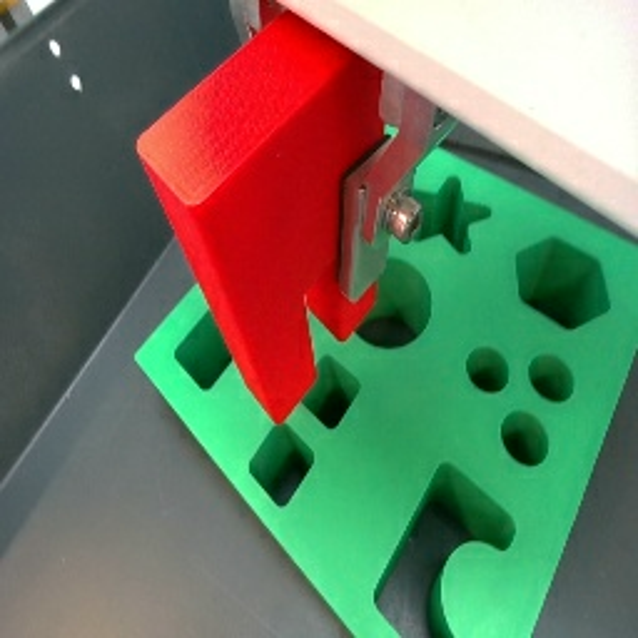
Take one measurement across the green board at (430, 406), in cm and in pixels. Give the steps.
Actual span: about 24.1 cm
Opposite edges: (272, 533), (630, 247)
Span in pixels = sqrt((630 - 272)^2 + (533 - 247)^2) = 458 px
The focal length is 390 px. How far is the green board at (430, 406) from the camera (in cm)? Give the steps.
Distance = focal length * actual span / span in pixels = 390 * 24.1 / 458 = 20.5 cm
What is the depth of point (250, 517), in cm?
23.9
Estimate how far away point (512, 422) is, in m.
0.20
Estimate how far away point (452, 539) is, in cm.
21.8
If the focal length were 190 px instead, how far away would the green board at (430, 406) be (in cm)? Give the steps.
Distance = focal length * actual span / span in pixels = 190 * 24.1 / 458 = 10.0 cm
